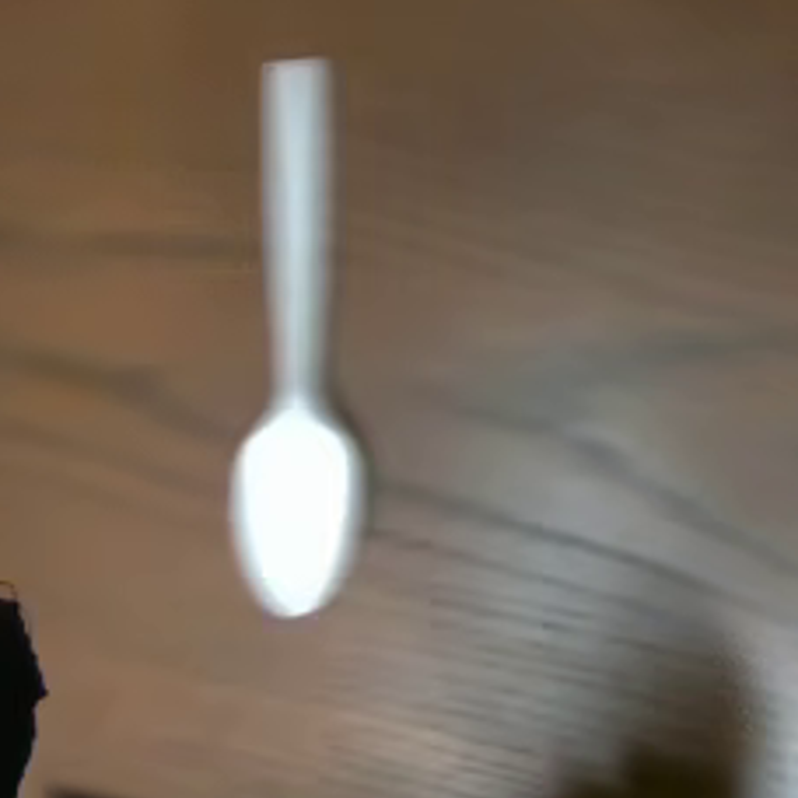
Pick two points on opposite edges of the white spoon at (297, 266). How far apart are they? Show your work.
True size ~ 17.5 cm
Edges: (297, 61), (297, 614)
Size in pixels = 614 - 61 = 553 px
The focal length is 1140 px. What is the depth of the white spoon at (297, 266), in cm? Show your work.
Depth = focal length * true size / size in pixels = 1140 * 17.5 / 553 = 36.1 cm
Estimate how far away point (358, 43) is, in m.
0.342
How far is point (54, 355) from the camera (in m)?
0.368
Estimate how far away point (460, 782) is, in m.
0.362
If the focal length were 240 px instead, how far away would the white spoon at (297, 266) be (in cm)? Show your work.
Depth = focal length * true size / size in pixels = 240 * 17.5 / 553 = 7.6 cm
